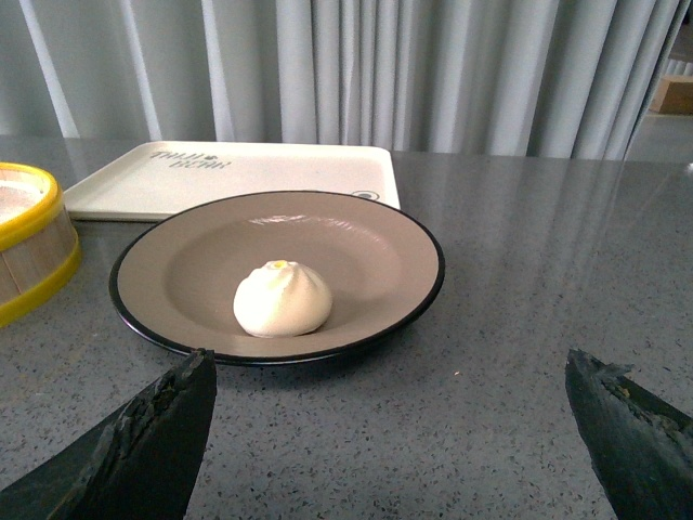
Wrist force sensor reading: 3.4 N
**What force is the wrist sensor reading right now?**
3.4 N

**Between the yellow-rimmed wooden steamer basket at column 27, row 244 and the white bun at column 283, row 300, which is nearer the lens?**
the white bun

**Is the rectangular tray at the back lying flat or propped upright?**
Lying flat

**Range to the beige plate at column 357, row 255? In centimeters, please.**
~35.4cm

**Does the width of the white bun at column 283, row 300 exceed 3cm? (yes/no)**
yes

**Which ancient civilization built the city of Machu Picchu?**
The Inca civilization built Machu Picchu.

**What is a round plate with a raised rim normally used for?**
It is normally used for serving and eating food.

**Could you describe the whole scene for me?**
A white bun sits on a round, dark-rimmed plate on a speckled grey surface, with a cream rectangular tray behind it and a yellow-rimmed round container at the left. Pale curtains hang in the background, and two dark gripper fingers reach in from the bottom corners.

